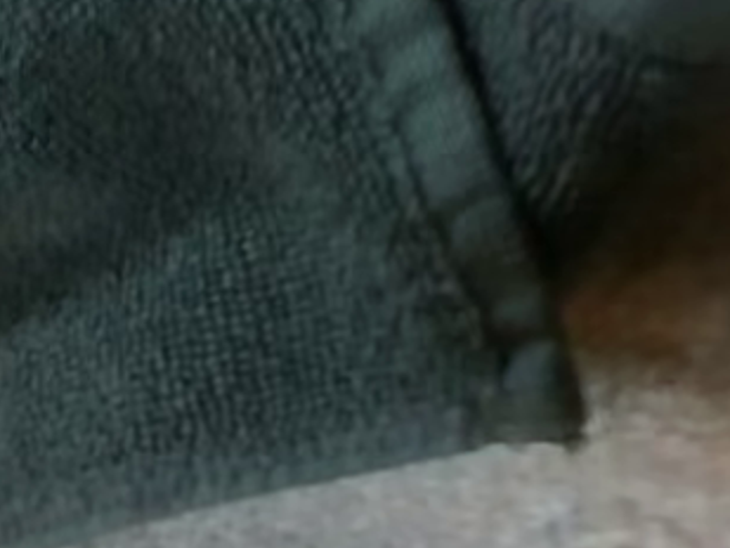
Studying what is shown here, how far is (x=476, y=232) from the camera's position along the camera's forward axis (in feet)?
0.607

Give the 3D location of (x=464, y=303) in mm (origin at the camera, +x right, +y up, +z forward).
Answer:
(13, -4, 187)

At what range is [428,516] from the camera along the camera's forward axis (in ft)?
0.707

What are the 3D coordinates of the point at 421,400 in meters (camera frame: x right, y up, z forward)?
(0.008, -0.017, 0.193)

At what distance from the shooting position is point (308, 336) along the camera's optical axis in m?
0.199

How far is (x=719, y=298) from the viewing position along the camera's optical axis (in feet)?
0.612

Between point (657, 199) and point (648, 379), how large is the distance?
2.4cm

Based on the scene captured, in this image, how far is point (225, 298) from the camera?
0.672ft

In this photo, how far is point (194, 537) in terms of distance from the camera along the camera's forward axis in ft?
0.796

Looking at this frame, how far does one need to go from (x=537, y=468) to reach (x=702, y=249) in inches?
1.57

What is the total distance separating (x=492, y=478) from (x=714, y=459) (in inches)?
1.31

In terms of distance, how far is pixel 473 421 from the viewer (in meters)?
0.193

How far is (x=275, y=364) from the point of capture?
7.98 inches

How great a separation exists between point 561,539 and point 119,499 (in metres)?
0.068

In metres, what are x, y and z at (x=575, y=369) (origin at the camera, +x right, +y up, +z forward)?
(0.028, -0.013, 0.194)

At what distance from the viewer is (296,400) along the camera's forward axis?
0.202 m
